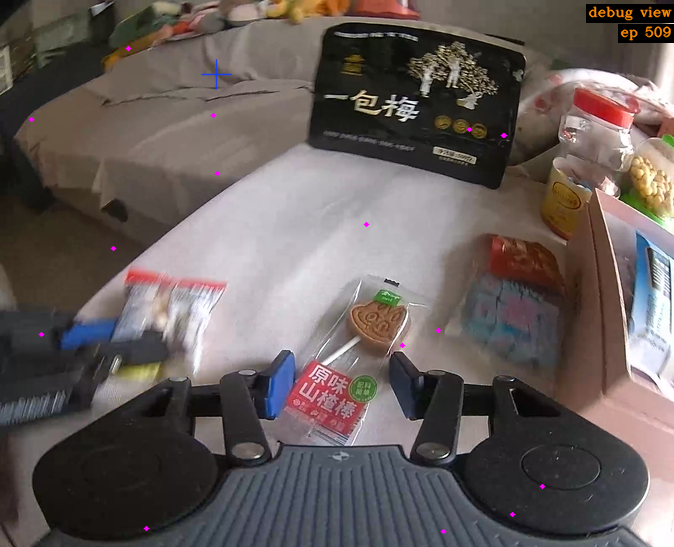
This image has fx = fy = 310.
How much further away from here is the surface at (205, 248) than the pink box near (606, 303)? 0.112 metres.
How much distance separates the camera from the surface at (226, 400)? 0.074 metres.
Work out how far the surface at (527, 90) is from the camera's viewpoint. 0.340 metres.
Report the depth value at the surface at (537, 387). 0.154 metres.
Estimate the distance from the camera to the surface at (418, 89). 0.288 metres.
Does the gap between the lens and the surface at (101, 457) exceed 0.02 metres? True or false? True.
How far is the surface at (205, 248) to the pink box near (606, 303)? 0.279 metres.
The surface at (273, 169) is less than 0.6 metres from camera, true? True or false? True.
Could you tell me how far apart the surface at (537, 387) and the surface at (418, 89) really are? 0.306 metres.
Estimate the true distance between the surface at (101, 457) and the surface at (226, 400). 0.037 metres.
